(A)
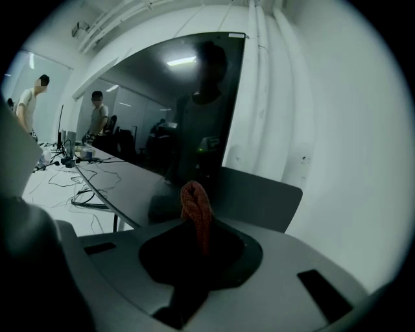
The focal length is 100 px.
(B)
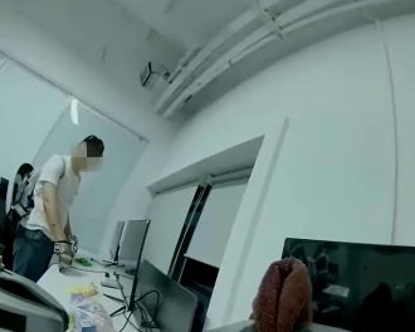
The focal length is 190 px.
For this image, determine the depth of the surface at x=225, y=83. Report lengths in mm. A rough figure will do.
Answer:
2417 mm
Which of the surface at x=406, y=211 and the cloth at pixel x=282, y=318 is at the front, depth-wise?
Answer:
the cloth at pixel x=282, y=318
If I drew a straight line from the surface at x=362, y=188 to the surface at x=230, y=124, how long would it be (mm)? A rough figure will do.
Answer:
1151 mm
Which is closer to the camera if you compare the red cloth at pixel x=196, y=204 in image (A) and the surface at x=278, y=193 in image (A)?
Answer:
the red cloth at pixel x=196, y=204 in image (A)
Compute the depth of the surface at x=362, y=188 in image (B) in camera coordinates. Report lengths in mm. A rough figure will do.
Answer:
402 mm
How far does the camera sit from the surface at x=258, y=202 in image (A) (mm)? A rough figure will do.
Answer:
198 mm
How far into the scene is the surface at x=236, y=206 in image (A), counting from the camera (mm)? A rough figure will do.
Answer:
208 mm
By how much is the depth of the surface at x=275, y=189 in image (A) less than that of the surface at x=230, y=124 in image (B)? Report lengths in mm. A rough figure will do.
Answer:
1281 mm
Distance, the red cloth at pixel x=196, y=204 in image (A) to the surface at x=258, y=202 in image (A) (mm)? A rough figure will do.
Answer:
170 mm
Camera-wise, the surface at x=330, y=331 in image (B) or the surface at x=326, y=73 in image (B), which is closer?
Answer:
the surface at x=330, y=331 in image (B)
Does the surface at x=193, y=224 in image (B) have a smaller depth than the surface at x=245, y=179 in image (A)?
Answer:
no
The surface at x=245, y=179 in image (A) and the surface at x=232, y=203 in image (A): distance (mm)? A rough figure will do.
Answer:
61 mm
